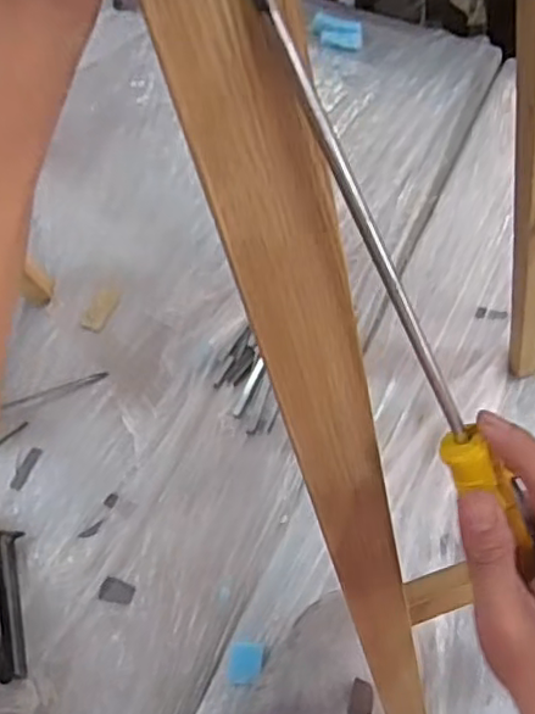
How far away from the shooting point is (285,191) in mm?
265

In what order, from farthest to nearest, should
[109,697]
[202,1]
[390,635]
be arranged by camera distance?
[109,697] → [390,635] → [202,1]

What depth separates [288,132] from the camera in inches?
10.01

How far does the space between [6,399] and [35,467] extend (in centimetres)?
11.5

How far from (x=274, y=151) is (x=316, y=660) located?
51.4 centimetres

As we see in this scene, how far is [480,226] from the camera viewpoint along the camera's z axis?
1045mm

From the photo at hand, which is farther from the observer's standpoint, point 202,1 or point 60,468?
point 60,468

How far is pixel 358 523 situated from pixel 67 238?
0.85m

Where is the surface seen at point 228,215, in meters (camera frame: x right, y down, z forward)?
(-0.011, -0.045, 0.265)

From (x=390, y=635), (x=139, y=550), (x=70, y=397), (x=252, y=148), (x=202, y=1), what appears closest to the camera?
(x=202, y=1)

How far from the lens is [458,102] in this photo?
1.16 metres

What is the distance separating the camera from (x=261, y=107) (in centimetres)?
24.9

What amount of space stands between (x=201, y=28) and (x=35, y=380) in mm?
858

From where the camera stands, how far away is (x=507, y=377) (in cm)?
92.6

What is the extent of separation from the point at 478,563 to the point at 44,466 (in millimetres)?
775

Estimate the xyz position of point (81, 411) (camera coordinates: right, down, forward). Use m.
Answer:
(-0.239, 0.080, 0.999)

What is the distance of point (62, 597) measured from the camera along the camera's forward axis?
0.86 metres

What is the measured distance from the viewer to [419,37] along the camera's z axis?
1.25 m

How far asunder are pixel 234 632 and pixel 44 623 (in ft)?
0.74

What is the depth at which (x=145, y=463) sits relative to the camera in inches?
36.84

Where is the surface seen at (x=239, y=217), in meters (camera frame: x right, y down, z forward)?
(-0.008, -0.044, 0.266)

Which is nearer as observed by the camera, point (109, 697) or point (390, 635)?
point (390, 635)
